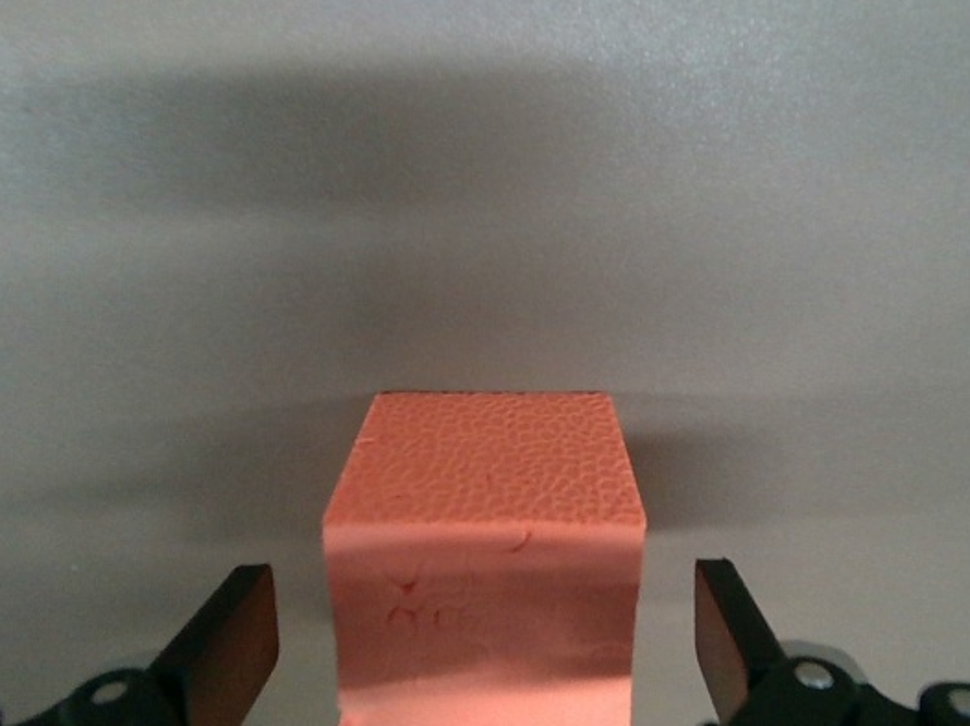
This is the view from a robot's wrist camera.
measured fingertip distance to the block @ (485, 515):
41 mm
